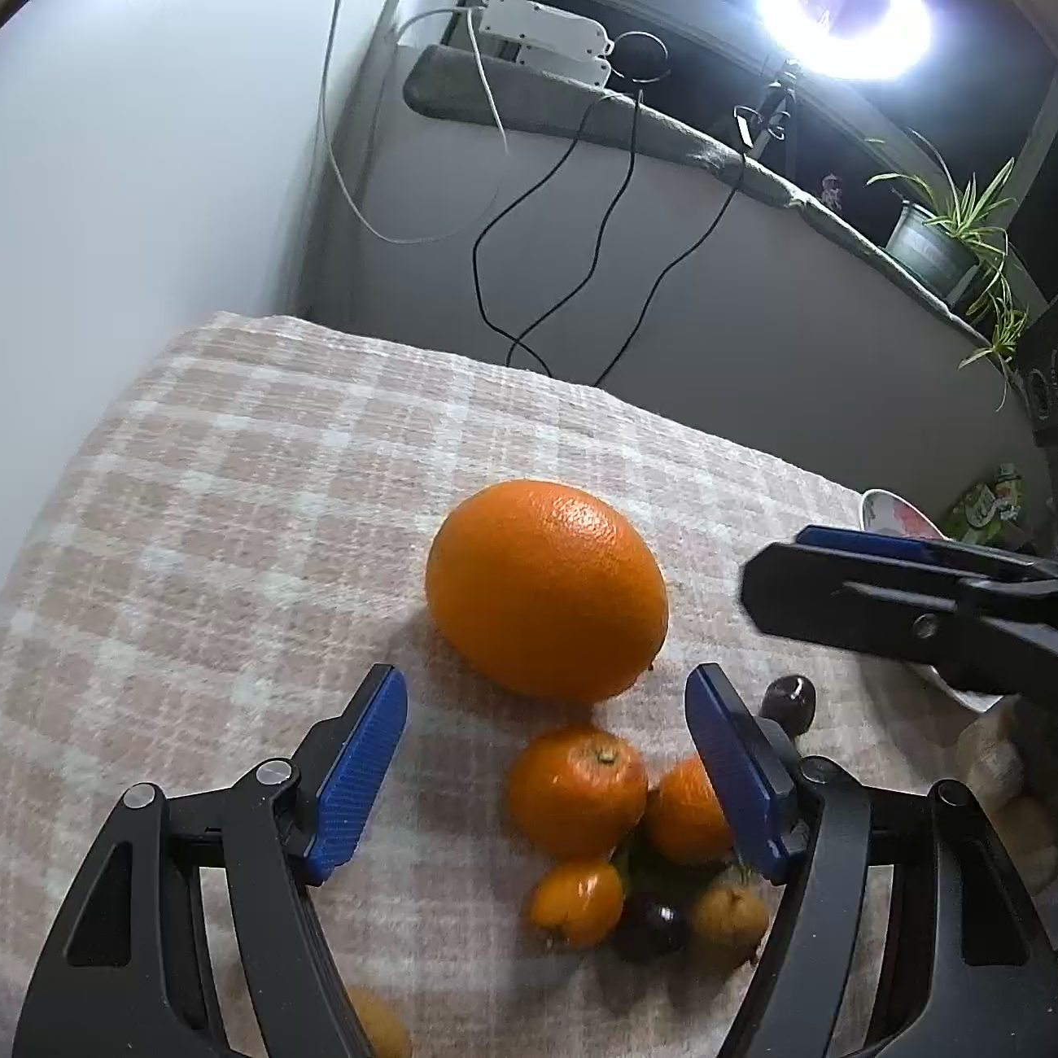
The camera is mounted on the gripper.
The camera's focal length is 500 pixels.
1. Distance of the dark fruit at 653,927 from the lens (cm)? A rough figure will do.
10 centimeters
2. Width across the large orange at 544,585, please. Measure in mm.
73 millimeters
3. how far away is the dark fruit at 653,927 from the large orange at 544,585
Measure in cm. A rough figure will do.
10 centimeters
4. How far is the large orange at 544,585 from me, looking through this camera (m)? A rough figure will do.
0.13 meters
